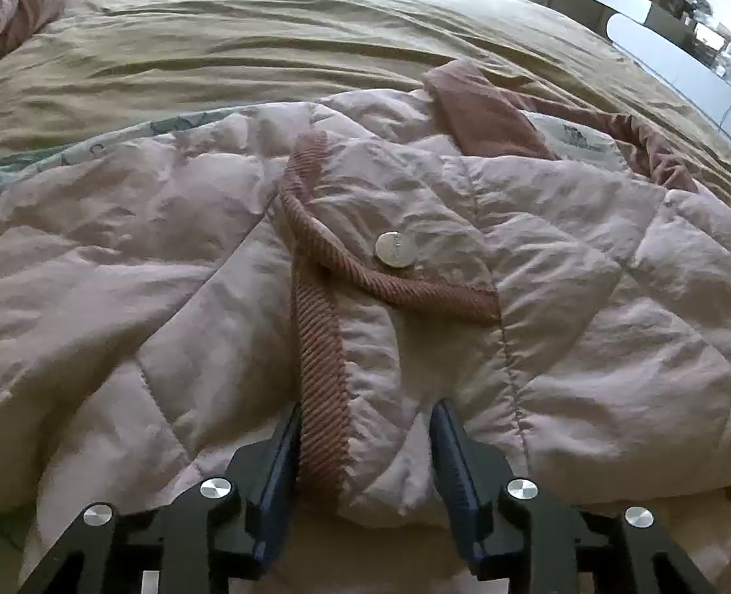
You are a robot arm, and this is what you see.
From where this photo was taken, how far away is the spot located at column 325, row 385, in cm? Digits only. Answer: 10.2
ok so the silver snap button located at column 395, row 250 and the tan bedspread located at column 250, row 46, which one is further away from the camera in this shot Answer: tan bedspread
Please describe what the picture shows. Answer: Two dark grippers are positioned at a pale pink quilted garment with darker ribbed trim and a round metallic snap, which lies on wrinkled tan fabric.
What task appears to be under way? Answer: Handling or folding a garment.
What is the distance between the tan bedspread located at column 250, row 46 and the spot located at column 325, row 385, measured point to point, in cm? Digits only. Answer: 39.8
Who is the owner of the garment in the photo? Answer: The photo cannot show this.
